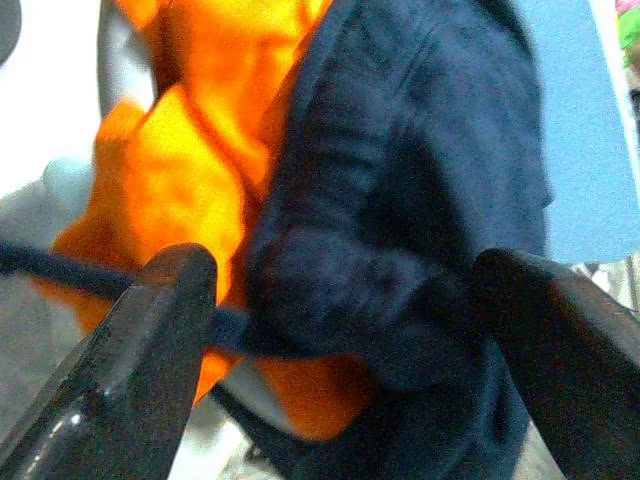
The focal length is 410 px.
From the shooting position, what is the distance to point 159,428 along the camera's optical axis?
0.221 feet

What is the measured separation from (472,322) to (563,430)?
0.032m

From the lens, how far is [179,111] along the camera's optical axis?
116 millimetres

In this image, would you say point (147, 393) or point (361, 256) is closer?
point (147, 393)

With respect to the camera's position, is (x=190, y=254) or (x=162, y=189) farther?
(x=162, y=189)

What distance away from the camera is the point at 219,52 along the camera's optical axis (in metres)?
0.119

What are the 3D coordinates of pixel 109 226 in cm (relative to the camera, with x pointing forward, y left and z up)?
(10.9, 5.8, 0.4)

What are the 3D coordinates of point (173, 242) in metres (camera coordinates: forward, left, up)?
(0.105, 0.039, -0.001)

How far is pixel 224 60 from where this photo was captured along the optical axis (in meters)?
0.120

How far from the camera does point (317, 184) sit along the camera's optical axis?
0.112 meters

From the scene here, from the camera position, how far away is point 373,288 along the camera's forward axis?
0.097 meters

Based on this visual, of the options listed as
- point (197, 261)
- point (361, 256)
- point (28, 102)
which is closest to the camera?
point (197, 261)

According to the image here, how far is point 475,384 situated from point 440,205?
45 mm

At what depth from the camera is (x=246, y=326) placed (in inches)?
4.17

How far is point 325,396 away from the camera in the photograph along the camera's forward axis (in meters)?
0.125

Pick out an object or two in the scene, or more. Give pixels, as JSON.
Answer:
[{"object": "hanger", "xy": [60, 271]}]

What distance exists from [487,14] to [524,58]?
33 mm
